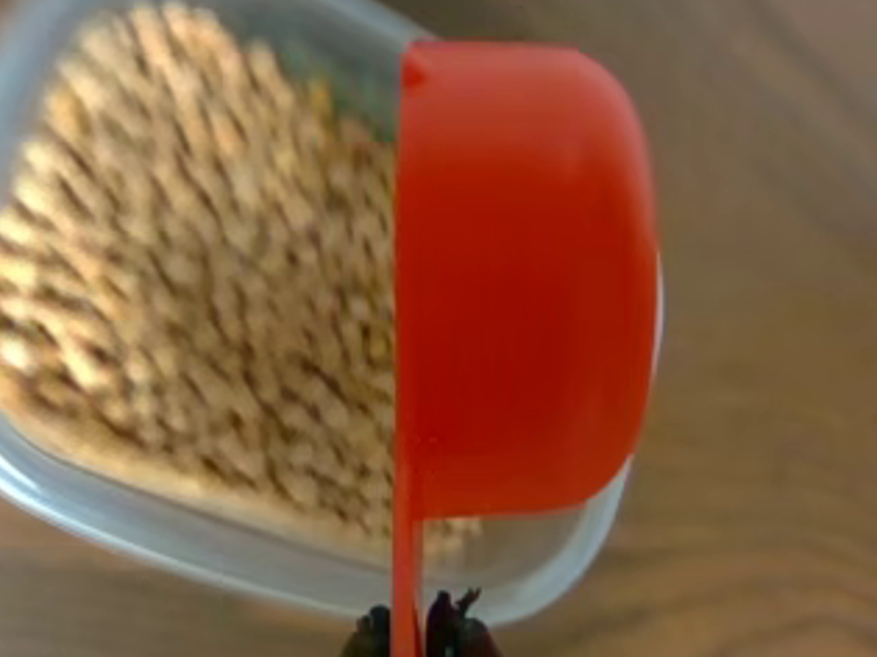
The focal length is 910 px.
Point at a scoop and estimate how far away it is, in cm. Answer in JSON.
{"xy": [527, 249], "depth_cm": 9.4}
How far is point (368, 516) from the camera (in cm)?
22.4
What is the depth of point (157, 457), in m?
0.19
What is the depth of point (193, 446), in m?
0.20
